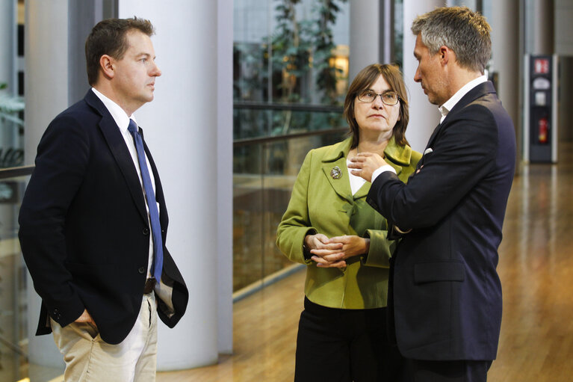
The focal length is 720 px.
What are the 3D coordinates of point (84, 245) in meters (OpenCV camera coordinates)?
(-0.58, 0.16, 2.08)

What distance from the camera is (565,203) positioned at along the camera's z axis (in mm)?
11156

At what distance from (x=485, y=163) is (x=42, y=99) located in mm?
2762

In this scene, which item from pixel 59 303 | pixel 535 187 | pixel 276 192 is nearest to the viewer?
pixel 59 303

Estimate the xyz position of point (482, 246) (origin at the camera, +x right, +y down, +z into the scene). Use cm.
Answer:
(56, 16, 207)

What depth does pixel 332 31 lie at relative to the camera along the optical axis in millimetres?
16031

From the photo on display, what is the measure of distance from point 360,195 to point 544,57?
16.0 metres

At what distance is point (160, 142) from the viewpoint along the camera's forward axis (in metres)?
4.13

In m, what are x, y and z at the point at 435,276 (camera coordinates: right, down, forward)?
(0.43, 0.24, 2.08)

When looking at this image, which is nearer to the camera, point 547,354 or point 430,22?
point 430,22

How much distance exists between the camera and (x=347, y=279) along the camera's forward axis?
8.37 feet

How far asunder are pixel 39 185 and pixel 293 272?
540 centimetres

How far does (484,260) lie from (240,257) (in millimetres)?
4592

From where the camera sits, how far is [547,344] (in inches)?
194

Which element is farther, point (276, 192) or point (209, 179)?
point (276, 192)

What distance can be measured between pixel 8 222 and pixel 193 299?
1.15 m

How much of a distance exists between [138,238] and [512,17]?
1444 cm

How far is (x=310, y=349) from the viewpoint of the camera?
8.43ft

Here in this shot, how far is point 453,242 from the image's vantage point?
2.06m

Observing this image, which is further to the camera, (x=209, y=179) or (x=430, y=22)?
(x=209, y=179)

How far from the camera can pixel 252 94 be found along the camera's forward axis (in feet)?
49.5

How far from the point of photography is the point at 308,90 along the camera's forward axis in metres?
15.7

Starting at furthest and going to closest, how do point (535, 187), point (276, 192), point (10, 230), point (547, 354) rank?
point (535, 187) → point (276, 192) → point (547, 354) → point (10, 230)
